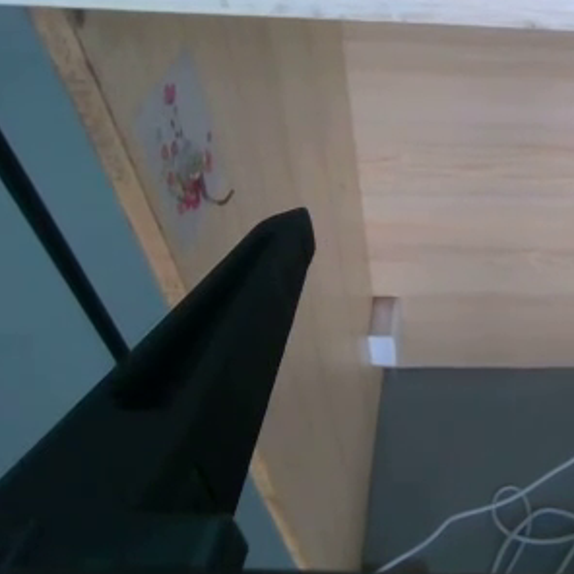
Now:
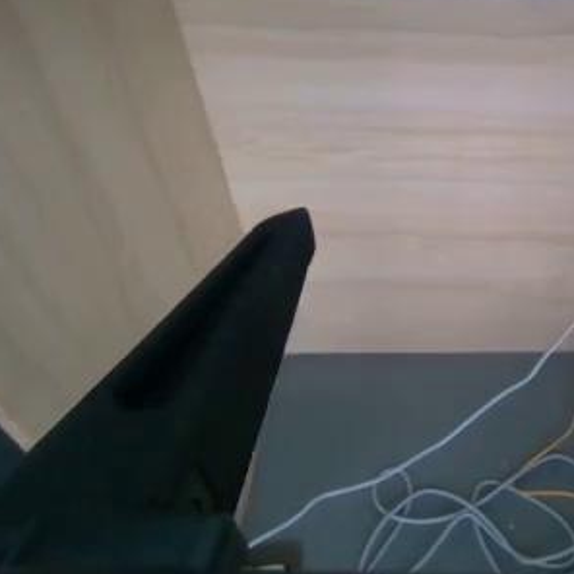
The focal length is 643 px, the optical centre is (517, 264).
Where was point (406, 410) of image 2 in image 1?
[515, 428]
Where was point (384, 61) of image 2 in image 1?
[545, 78]
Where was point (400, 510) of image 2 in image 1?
[522, 530]
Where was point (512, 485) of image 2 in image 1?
out of view
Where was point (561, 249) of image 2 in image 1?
out of view
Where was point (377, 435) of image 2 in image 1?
[489, 455]
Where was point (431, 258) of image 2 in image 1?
[552, 276]
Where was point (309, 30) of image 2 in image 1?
[475, 46]
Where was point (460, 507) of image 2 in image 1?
out of view
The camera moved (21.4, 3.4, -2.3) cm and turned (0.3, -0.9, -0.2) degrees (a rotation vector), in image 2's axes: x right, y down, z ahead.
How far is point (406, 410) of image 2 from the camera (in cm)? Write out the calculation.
In image 1: (515, 428)
Lens distortion: small
Without the rotation = (515, 428) rotated by (-0.3, 0.9, 0.2) degrees = (525, 432)
Parallax in x = 525 - 406 = 119 px
Pixels from centre = 525 - 517 = 8 px
Depth = (focal length * move right - pixels from centre * move ahead) / parallax = (643 * 21.4 - 8 * (-2.3)) / 119 = (13760.2 - (-18.4)) / 119 = 13778.6 / 119 = 115.8 cm
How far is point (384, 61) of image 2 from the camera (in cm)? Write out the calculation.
In image 1: (545, 78)
Lens distortion: small
Without the rotation = (545, 78) rotated by (-0.3, 0.9, 0.2) degrees = (556, 82)
Parallax in x = 556 - 384 = 172 px
Pixels from centre = 556 - 517 = 39 px
Depth = (focal length * move right - pixels from centre * move ahead) / parallax = (643 * 21.4 - 39 * (-2.3)) / 172 = (13760.2 - (-89.7)) / 172 = 13849.9 / 172 = 80.5 cm
